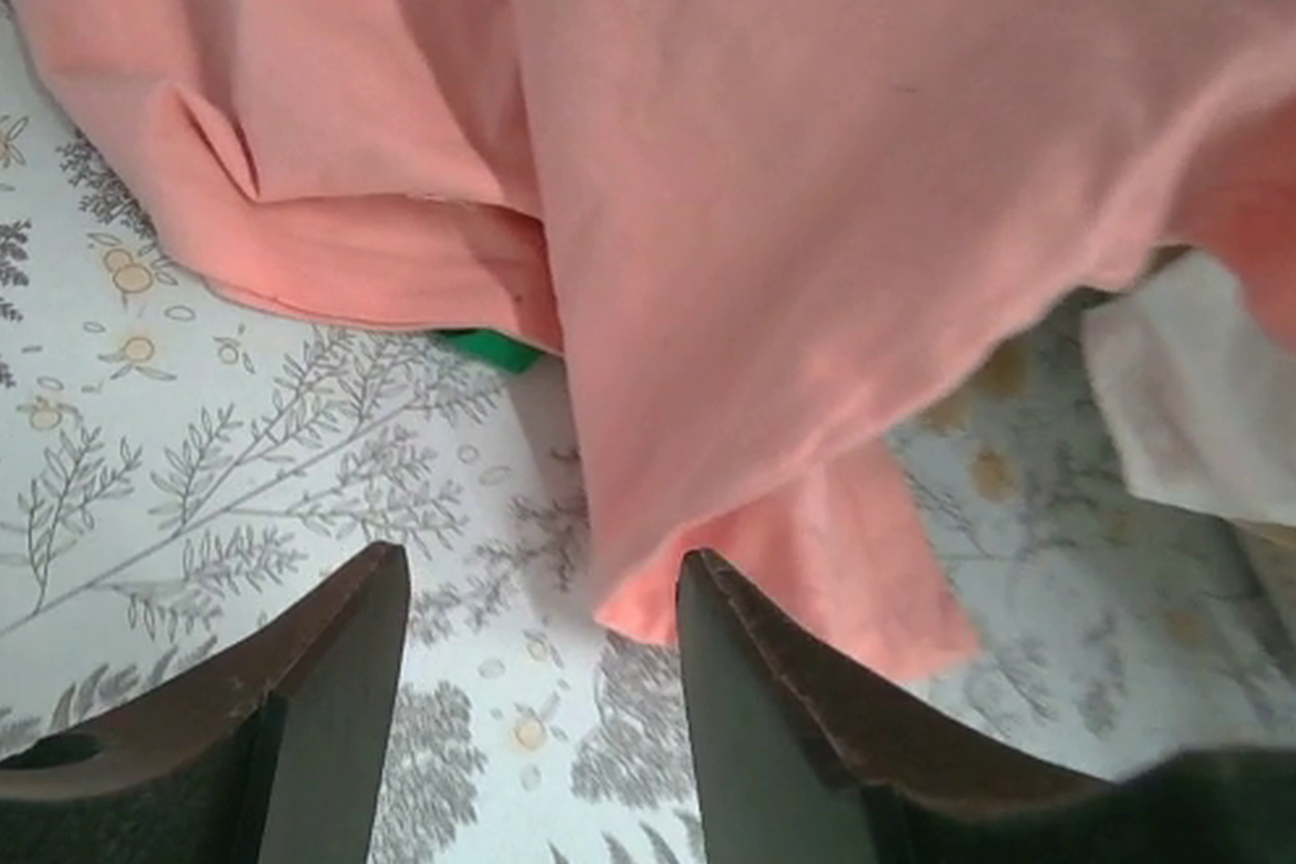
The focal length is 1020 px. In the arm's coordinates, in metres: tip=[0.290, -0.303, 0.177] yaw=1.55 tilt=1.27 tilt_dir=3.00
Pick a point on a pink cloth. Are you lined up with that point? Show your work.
Pink cloth: at (839, 82)
Going straight down, the gripper lands at: (330, 712)
Gap right in the picture ≈ 0.078 m
Gap up in the picture ≈ 0.125 m
Picture right, in the arm's axes = (cos(yaw), sin(yaw)) = (cos(1.55), sin(1.55)) = (0.021, 1.000)
Picture up, in the arm's axes = (-sin(yaw), cos(yaw)) = (-1.000, 0.021)
Move = gap right * picture right + gap up * picture up = 0.078 * (0.021, 1.000) + 0.125 * (-1.000, 0.021) = (-0.123, 0.081) m
New position = tip + move = (0.290, -0.303) + (-0.123, 0.081) = (0.167, -0.222) m
Length of the move = sqrt((-0.123)^2 + 0.081^2) = 0.147 m
Lined up (within 0.02 m)? 0.147 >= 0.02, so no
